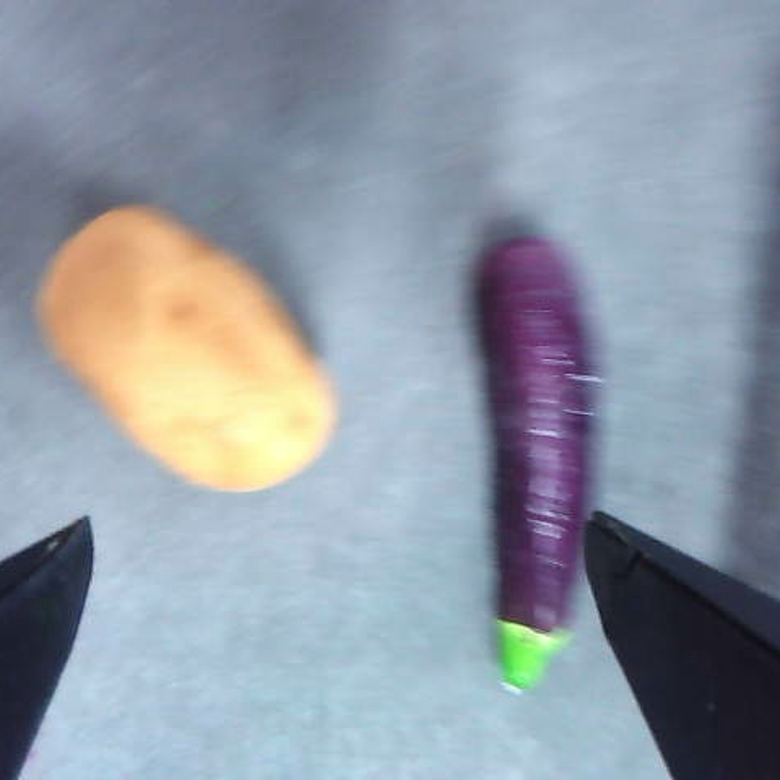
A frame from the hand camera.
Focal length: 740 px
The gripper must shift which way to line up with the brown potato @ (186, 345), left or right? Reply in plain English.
My answer: left.
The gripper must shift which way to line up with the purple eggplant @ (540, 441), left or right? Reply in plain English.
My answer: right.
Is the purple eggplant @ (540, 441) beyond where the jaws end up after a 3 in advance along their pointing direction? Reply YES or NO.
YES
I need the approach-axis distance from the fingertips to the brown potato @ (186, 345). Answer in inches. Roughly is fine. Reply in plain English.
Approximately 3 in.
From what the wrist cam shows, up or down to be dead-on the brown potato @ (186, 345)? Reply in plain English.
Shift up, then it points at the brown potato @ (186, 345).
